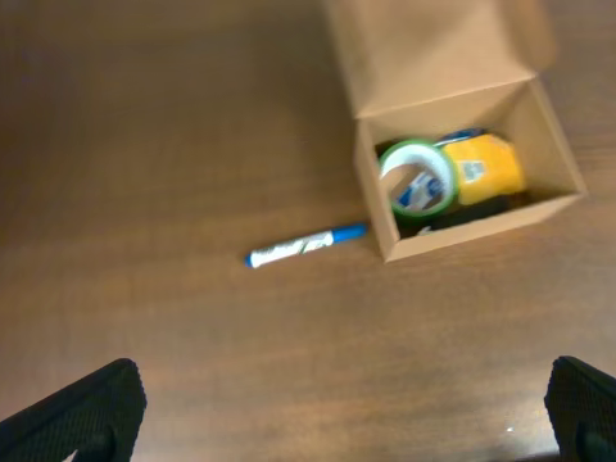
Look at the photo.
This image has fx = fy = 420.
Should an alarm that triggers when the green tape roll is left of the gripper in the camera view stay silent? yes
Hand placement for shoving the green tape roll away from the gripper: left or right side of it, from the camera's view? left
